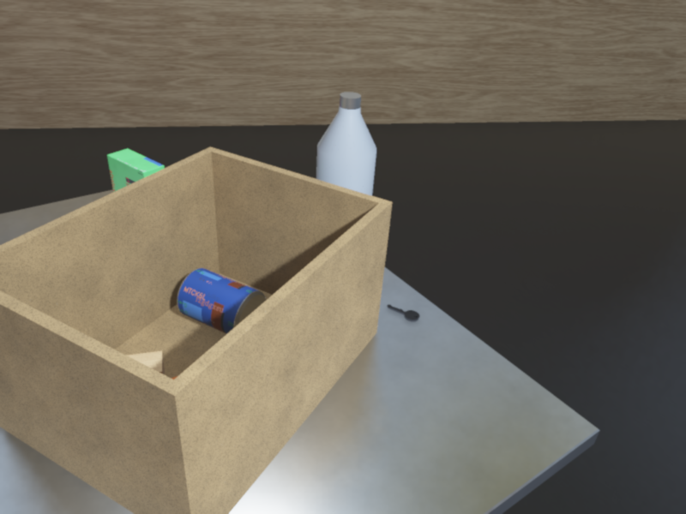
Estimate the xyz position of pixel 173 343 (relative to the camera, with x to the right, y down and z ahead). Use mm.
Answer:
(-239, 122, 826)

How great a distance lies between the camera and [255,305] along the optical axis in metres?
0.823

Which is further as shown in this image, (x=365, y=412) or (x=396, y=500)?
(x=365, y=412)

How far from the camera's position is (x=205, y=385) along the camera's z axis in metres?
0.494

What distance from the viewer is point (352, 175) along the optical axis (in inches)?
33.35

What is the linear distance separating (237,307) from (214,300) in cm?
3.8

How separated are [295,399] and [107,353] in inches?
9.78

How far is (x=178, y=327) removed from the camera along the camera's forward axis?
2.804ft

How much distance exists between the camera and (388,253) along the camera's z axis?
2647 millimetres

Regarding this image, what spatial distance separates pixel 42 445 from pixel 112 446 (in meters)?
0.148

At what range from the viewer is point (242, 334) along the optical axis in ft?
1.717

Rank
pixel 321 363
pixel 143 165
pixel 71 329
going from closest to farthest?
pixel 71 329, pixel 321 363, pixel 143 165

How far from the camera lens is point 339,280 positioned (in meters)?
0.684

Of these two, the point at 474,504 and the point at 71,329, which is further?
the point at 474,504

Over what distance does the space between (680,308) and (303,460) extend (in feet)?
7.418

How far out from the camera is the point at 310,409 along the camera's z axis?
732 millimetres

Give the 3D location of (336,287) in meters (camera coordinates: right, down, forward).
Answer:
(-0.007, 0.035, 0.681)
